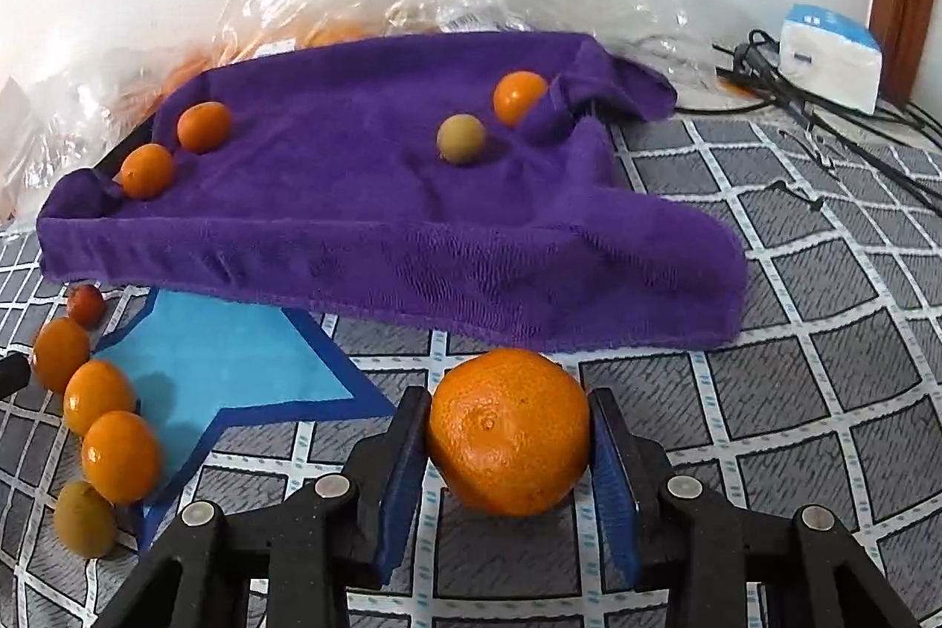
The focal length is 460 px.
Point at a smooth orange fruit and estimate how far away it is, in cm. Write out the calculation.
Location: (509, 416)
Edges: (427, 432), (589, 432)
Size in pixels = 589 − 427 = 162 px
Real size ≈ 3.7 cm
Depth = focal length × real size / size in pixels = 460 × 3.7 / 162 = 10.5 cm
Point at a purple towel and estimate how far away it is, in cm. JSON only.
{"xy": [327, 202], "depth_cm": 20.4}
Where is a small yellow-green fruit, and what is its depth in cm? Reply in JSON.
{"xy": [460, 138], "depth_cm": 20.5}
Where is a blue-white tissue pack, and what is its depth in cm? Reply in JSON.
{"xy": [832, 56], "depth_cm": 25.6}
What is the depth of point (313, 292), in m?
0.156
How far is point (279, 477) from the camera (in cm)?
12.0
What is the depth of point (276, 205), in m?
0.206
